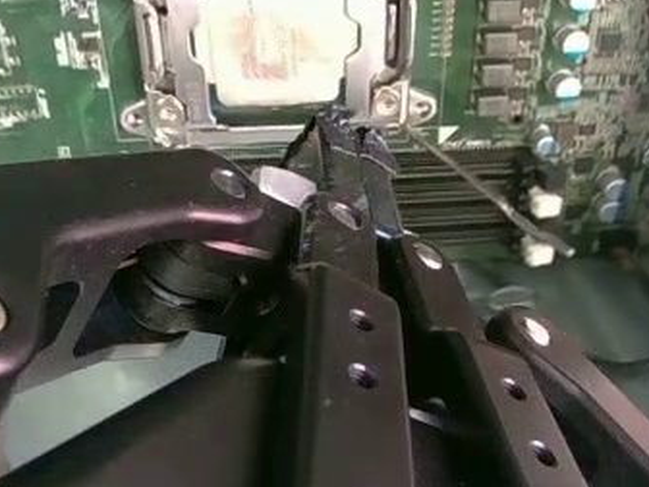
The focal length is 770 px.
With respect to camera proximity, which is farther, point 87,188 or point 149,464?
point 87,188

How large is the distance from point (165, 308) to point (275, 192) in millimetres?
30

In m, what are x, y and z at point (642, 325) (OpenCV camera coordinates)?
(0.105, 0.027, 0.260)

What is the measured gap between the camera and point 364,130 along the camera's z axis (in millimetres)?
163

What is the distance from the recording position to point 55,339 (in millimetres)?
90

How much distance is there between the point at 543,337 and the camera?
11.9 centimetres

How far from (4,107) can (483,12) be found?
15.4cm

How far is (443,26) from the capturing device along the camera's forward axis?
0.24 metres

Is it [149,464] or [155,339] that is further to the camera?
[155,339]

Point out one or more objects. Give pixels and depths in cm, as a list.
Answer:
- thin metal lever rod (499, 203): 26.7 cm
- silvery cpu cover (167, 6): 22.4 cm

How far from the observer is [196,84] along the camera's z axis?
233 millimetres

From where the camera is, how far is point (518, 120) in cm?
25.7

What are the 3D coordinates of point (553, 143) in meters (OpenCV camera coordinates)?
(0.074, -0.033, 0.253)

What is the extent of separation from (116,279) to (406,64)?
0.15 m

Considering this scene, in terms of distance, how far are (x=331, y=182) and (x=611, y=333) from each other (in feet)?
0.52

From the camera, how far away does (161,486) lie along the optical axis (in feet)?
0.22

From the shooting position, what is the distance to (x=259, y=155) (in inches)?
10.09

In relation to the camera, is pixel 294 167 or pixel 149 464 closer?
pixel 149 464
